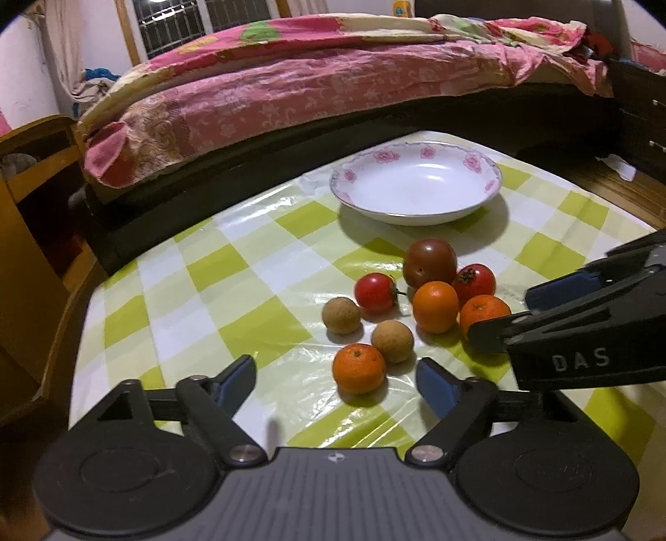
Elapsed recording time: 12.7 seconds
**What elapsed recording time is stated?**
12.7 seconds

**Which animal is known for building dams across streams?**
The beaver is known for building dams across streams.

**What's the z-distance of the spot at (393, 437) from the camera?**
Around 14.8 cm.

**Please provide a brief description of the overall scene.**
A black gripper extends over a table on which several small round fruits in orange, red, dark brown and tan are grouped near a white dish. Behind the table stands a dark bed frame with pink and multicoloured bedding, and a window is visible in the background.

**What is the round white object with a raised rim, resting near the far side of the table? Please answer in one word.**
Bowl

**Looking at this photo, is the orange near (485, 310) or the spot at (443, 125) farther from where the picture was taken?**
The spot at (443, 125).

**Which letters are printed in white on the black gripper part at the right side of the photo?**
The letters "DAS"

